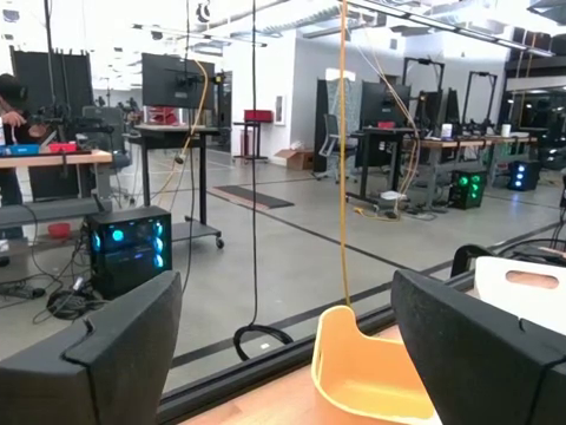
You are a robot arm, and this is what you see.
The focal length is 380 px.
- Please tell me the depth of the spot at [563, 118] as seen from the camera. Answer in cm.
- 489.9cm.
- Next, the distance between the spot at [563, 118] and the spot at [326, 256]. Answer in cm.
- 404.7cm.
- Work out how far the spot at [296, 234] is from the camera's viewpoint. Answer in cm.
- 310.0cm.
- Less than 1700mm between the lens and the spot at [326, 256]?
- No.
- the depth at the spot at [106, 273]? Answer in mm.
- 1838mm.
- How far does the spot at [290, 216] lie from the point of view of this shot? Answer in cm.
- 353.3cm.
